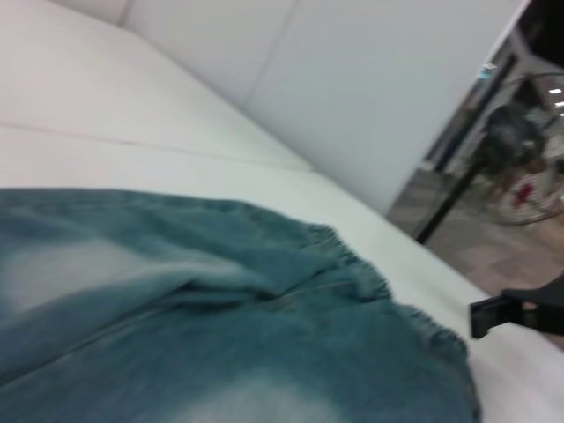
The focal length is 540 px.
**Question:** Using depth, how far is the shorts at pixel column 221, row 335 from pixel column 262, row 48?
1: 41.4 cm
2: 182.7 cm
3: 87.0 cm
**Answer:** 3

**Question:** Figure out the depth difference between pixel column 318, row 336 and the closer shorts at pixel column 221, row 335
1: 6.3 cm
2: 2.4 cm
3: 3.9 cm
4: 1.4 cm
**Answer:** 1

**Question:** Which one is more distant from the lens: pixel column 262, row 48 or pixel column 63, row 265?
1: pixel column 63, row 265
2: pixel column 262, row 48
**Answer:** 2

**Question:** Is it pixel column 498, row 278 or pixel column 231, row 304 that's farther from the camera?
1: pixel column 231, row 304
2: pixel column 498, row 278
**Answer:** 2

